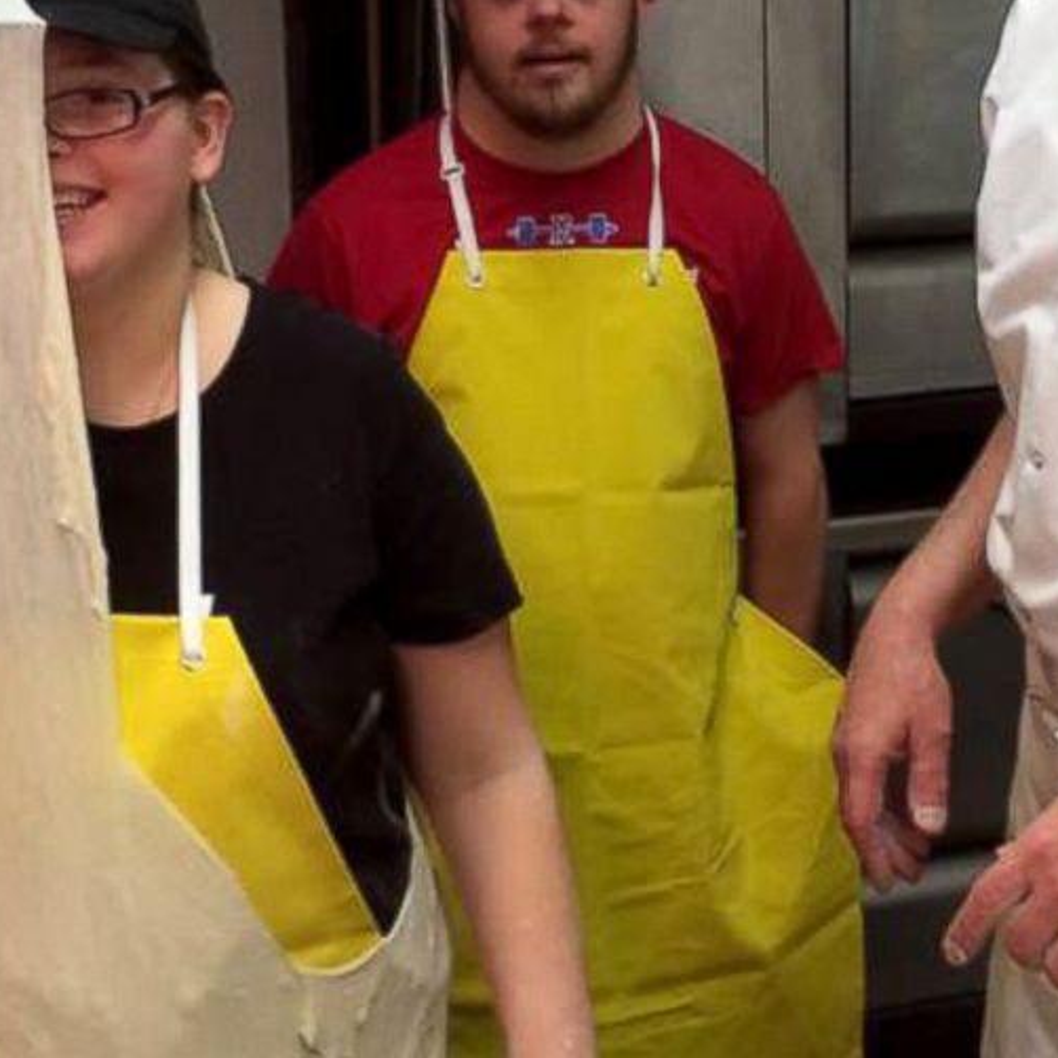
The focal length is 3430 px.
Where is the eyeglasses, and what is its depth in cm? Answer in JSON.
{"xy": [100, 110], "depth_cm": 230.4}
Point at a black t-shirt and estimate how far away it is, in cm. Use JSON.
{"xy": [277, 540], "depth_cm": 233.8}
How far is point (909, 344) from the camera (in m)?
3.53
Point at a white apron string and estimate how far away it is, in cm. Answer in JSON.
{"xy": [188, 500], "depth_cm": 231.4}
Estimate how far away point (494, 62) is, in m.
3.08
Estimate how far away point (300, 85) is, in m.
4.12
